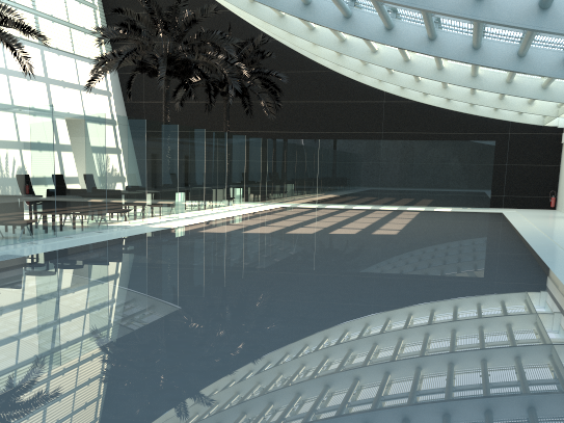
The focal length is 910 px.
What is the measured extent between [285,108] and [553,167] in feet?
37.3

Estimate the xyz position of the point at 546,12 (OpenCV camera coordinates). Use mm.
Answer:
(3934, -2863, 14741)

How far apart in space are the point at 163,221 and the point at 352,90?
17.0 meters

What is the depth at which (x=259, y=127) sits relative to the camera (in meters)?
41.0

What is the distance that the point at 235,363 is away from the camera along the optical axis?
284 inches

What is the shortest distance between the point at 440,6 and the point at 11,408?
36.5 feet

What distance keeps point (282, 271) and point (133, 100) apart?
2944 centimetres

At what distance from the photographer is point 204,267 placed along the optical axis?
1430 cm

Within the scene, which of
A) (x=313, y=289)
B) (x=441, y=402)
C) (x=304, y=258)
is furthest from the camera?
(x=304, y=258)

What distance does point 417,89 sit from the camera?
33157mm

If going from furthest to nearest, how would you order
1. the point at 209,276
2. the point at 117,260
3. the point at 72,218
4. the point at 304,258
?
the point at 72,218
the point at 304,258
the point at 117,260
the point at 209,276

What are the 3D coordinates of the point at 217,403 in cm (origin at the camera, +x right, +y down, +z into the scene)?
(-42, 126, 591)

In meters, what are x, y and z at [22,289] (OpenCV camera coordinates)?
(-3.26, 0.95, 11.28)

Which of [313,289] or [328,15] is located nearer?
[313,289]

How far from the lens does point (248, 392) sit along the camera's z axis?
6.25 m

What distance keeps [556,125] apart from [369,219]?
12587 mm

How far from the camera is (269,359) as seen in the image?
292 inches

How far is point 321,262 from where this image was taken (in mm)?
15509

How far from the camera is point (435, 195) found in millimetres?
38365

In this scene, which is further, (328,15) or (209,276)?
(328,15)

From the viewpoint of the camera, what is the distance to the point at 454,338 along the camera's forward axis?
8.61m

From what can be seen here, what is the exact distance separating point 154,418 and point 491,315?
5542 mm

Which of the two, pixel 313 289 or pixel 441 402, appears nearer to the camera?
pixel 441 402
